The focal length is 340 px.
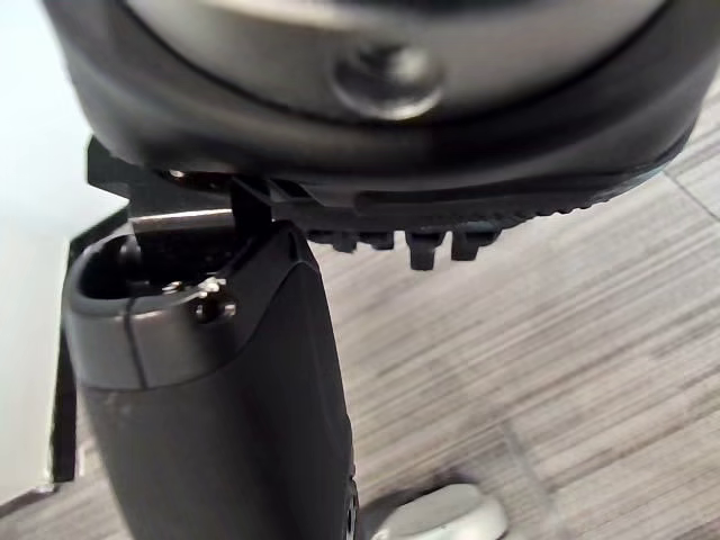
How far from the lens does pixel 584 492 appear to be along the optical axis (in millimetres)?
480

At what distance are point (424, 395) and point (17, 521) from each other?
1079mm

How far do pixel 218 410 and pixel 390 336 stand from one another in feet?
1.870

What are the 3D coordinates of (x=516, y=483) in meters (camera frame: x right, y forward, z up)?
(0.224, 0.507, -0.312)

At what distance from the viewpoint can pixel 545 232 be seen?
1.852ft

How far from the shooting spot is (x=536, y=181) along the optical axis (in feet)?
0.207

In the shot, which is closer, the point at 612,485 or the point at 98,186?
the point at 98,186

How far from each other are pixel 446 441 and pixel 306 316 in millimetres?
564

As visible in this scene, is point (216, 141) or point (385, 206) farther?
point (385, 206)

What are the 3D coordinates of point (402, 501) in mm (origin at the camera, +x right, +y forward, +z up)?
(57, 551, -367)

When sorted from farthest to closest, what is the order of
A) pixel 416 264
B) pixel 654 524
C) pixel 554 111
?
1. pixel 654 524
2. pixel 416 264
3. pixel 554 111

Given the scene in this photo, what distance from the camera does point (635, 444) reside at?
473 mm

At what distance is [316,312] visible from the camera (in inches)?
2.89

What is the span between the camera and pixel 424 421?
1.851 feet

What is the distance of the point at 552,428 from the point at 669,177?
0.428 metres

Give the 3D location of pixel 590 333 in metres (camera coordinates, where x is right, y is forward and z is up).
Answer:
(0.339, 0.517, -0.090)

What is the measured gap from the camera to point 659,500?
17.76 inches

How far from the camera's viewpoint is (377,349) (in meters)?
0.613

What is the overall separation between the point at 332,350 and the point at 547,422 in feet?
1.812

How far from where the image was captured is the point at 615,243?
530mm

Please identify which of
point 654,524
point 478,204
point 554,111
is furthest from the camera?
point 654,524

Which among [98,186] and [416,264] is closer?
[98,186]

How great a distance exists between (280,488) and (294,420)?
11 millimetres
